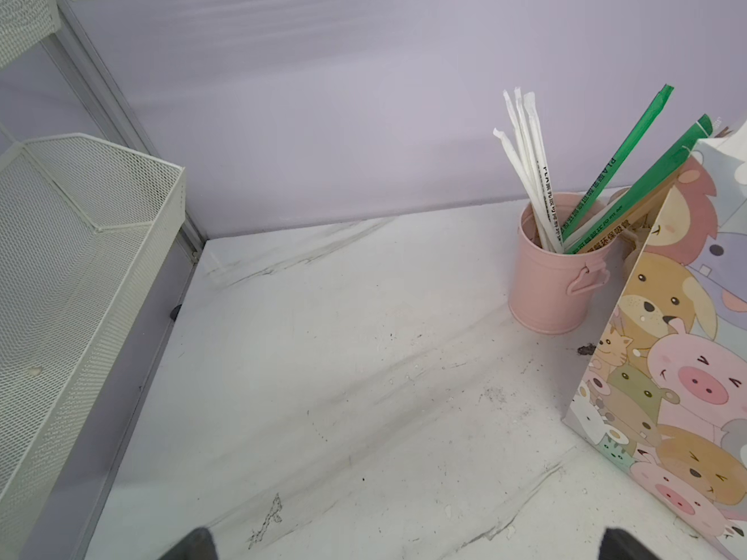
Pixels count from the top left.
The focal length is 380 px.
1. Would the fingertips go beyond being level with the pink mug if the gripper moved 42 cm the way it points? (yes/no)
Yes.
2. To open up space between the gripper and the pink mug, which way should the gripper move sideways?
left
